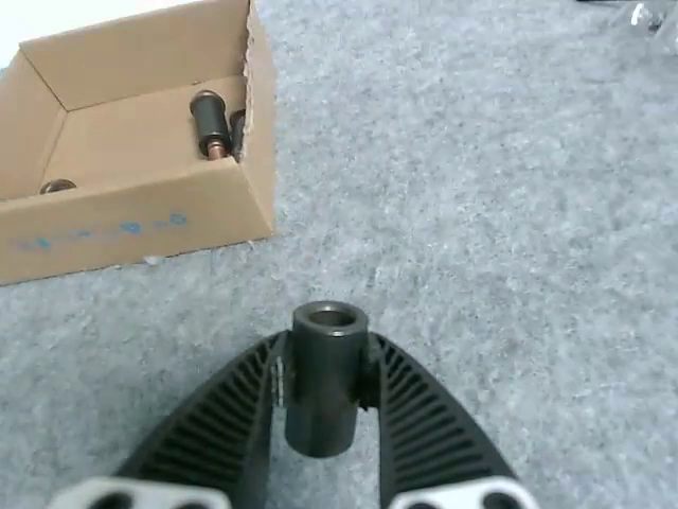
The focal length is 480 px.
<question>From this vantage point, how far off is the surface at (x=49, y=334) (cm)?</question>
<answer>22.6 cm</answer>
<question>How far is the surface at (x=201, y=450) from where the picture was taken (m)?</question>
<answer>0.081 m</answer>
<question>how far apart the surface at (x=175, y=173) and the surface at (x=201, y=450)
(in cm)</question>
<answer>14.6 cm</answer>
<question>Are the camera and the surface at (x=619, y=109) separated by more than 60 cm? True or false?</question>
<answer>false</answer>
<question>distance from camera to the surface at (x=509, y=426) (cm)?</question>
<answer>16.9 cm</answer>
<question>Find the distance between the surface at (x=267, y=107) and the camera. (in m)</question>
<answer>0.269 m</answer>
